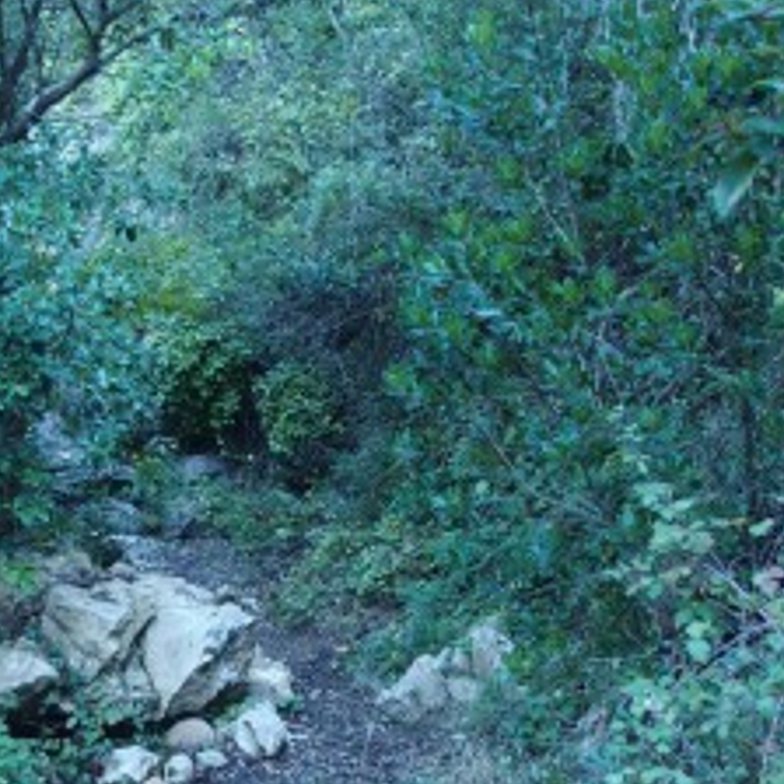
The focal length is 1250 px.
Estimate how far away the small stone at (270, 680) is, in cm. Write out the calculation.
Opposite edges: (245, 675), (294, 694)
Actual size ~ 23.3 cm
Size in the image = sqrt((294 - 245)**2 + (694 - 675)**2) = 53 px
Distance = focal length * actual size / size in the image = 1250 * 23.3 / 53 = 549.5 cm
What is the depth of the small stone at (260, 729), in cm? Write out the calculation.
Opposite edges: (260, 700), (260, 758)
Actual size ~ 23.7 cm
Size in the image = 758 - 700 = 58 px
Distance = focal length * actual size / size in the image = 1250 * 23.7 / 58 = 510.8 cm
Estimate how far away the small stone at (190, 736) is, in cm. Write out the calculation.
Opposite edges: (164, 736), (216, 736)
Actual size ~ 21.0 cm
Size in the image = 216 - 164 = 52 px
Distance = focal length * actual size / size in the image = 1250 * 21.0 / 52 = 504.8 cm
